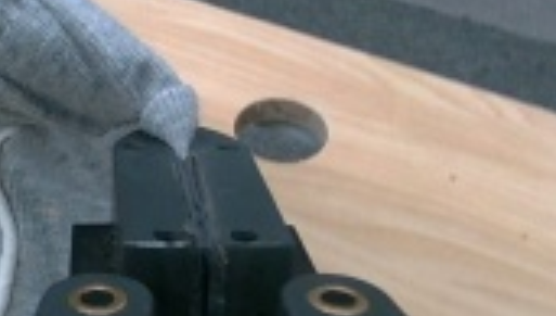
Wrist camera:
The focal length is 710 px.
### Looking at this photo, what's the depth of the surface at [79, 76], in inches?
Its depth is about 5.4 inches.

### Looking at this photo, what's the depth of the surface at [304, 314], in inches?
Its depth is about 2.8 inches.

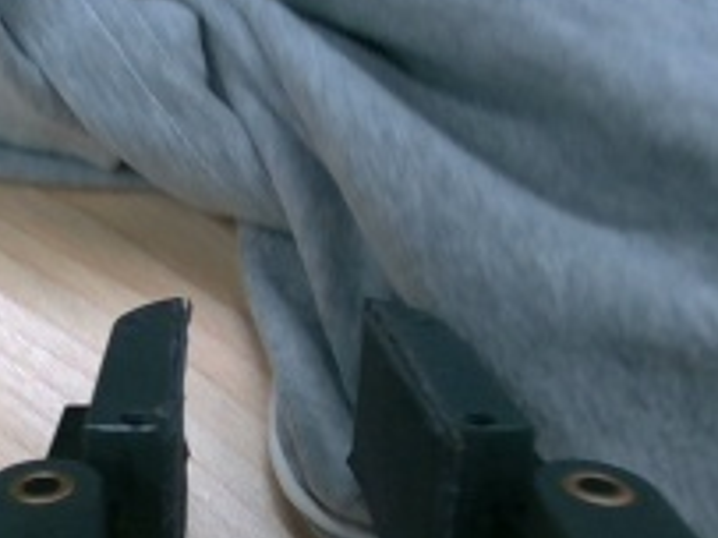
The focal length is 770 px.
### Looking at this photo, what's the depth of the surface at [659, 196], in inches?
Its depth is about 5.5 inches.

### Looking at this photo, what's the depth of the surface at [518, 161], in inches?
Its depth is about 5.6 inches.

